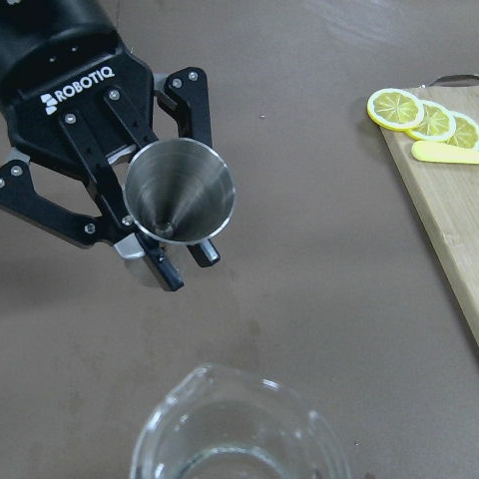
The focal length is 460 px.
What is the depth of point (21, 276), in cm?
40.4
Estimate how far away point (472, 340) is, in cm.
41.5
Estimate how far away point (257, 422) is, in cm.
36.8
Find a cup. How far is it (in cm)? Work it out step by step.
Location: (230, 423)
Edges: (148, 421), (324, 421)
Size in pixels = 324 - 148 = 176 px
True size ≈ 14.2 cm
Distance = focal length × true size / size in pixels = 460 × 14.2 / 176 = 37.1 cm
